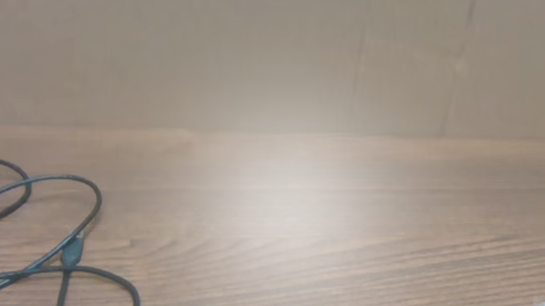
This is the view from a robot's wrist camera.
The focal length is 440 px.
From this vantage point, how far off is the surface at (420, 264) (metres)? About 0.372 meters.
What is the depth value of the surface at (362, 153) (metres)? It's roughly 0.573 meters from the lens.
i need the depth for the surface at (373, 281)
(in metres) The surface at (373, 281) sits about 0.351 meters away.
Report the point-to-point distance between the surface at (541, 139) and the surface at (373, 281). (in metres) They're about 0.473 meters apart.
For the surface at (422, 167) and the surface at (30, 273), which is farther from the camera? The surface at (422, 167) is deeper.
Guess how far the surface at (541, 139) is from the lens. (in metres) Somewhere near 0.649 meters.
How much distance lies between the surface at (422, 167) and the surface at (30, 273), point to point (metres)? Estimated: 0.436 meters.
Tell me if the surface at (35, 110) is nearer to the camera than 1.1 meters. yes
